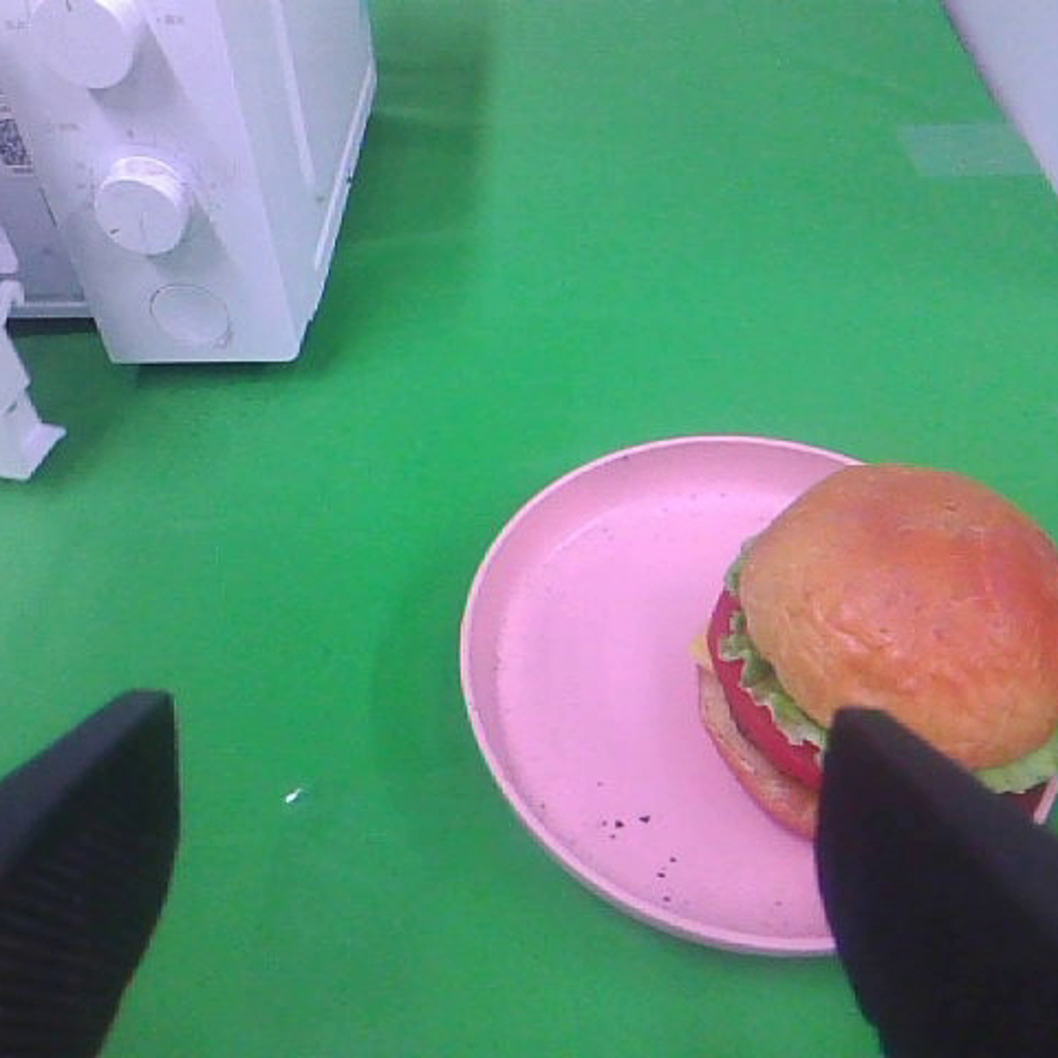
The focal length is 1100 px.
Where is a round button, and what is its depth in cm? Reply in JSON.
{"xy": [84, 38], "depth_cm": 39.7}
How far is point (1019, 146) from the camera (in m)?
0.643
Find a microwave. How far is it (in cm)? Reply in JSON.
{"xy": [128, 166], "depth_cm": 44.5}
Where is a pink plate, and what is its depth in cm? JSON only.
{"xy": [594, 589], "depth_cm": 43.7}
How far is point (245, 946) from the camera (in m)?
0.357
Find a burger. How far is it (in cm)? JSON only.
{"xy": [902, 594], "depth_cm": 31.0}
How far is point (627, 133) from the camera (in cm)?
67.2
